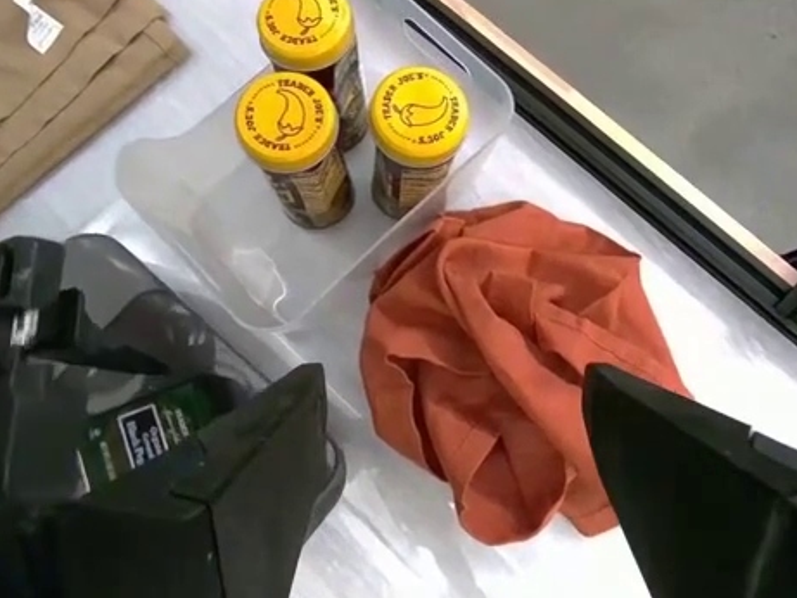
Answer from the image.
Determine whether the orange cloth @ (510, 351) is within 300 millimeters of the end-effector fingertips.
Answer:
yes
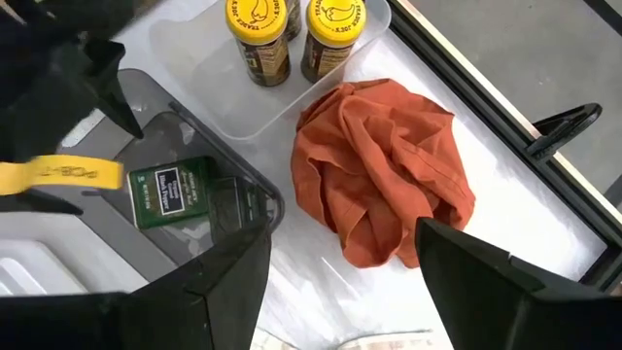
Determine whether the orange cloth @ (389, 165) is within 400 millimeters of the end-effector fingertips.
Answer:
yes
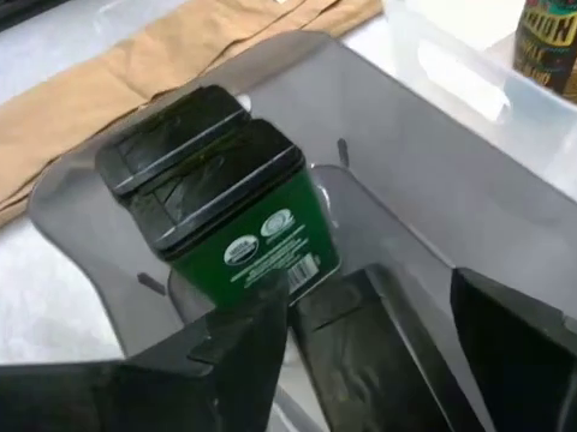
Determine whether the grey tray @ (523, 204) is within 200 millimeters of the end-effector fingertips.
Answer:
yes
